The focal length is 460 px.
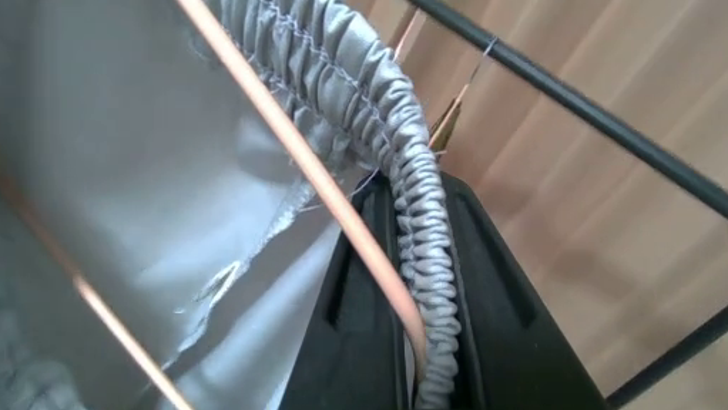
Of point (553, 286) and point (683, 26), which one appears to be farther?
point (553, 286)

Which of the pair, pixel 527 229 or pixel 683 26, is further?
pixel 527 229

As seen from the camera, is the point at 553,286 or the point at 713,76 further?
the point at 553,286

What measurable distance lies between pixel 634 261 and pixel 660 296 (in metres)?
0.073

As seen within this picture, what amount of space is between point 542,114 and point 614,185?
0.155 metres

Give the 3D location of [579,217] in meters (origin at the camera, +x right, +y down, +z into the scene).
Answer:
(0.349, 0.020, 0.739)

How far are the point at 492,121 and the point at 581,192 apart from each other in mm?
181

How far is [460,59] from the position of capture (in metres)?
0.716

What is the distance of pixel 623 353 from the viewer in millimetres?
805

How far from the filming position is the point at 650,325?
2.488 ft

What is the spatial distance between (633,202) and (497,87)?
0.271m

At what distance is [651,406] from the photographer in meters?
0.820

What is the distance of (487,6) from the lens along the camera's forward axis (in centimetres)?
66.3

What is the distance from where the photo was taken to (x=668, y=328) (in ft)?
2.443

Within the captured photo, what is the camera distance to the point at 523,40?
0.663 m

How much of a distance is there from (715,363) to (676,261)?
202 millimetres

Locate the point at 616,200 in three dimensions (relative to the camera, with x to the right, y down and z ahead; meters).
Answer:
(0.389, -0.007, 0.700)

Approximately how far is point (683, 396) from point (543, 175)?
0.469 m

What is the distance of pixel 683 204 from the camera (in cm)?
65.7

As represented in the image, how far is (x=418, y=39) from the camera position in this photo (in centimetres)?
73.3

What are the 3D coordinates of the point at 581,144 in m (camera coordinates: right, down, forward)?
(0.330, -0.091, 0.689)
